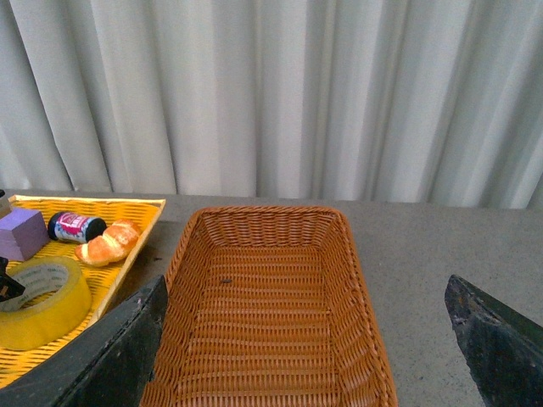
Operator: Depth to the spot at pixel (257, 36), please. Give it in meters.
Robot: Approximately 0.591 meters.
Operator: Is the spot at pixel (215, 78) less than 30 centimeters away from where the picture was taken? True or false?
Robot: False.
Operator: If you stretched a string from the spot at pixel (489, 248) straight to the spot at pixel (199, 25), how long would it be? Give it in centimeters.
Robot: It comes to 61.9 centimeters.
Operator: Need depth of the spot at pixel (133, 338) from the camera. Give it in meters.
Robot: 0.078 meters, roughly.
